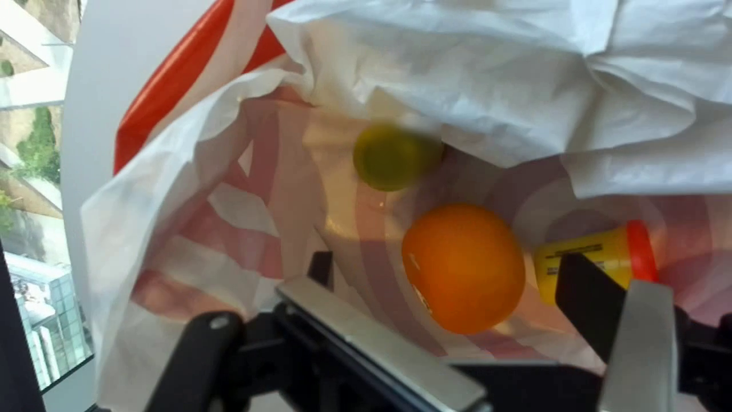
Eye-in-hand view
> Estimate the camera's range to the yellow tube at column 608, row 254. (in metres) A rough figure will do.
0.22 metres.
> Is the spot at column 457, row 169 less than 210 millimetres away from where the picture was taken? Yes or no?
No.
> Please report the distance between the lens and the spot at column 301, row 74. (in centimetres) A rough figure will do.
18 centimetres.
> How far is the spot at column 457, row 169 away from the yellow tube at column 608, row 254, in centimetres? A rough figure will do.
10 centimetres.
